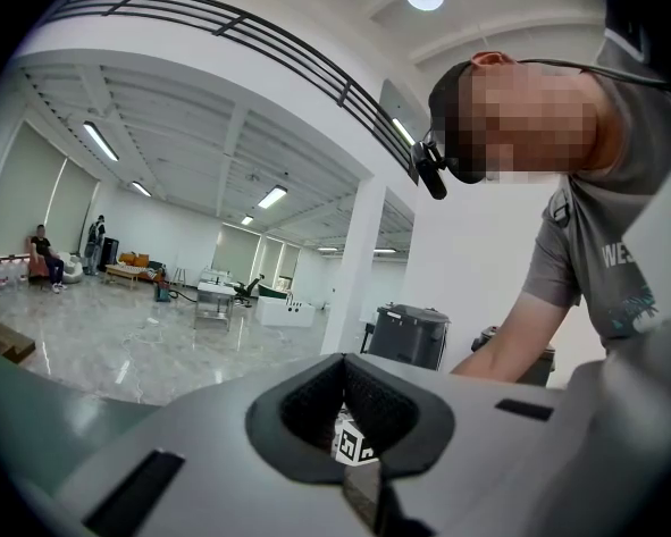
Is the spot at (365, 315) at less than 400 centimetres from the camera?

no

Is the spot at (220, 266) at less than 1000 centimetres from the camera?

yes

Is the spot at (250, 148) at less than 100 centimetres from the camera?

no

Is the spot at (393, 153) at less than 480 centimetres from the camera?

yes

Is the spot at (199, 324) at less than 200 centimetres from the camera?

no

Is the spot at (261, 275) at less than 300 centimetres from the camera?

no

